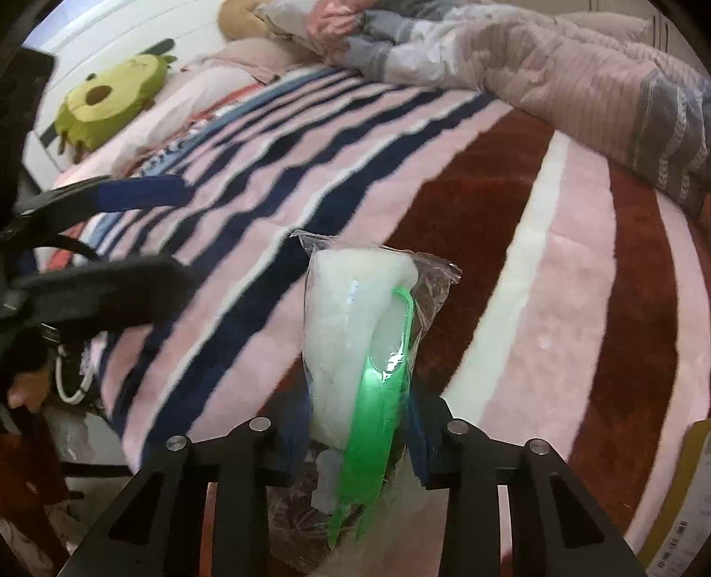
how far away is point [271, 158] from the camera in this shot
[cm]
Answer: roughly 28.2 cm
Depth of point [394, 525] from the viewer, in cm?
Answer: roughly 9.5 cm
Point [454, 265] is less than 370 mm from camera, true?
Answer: yes
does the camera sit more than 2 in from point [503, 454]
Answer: yes
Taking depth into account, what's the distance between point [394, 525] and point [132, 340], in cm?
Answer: roughly 24.4 cm
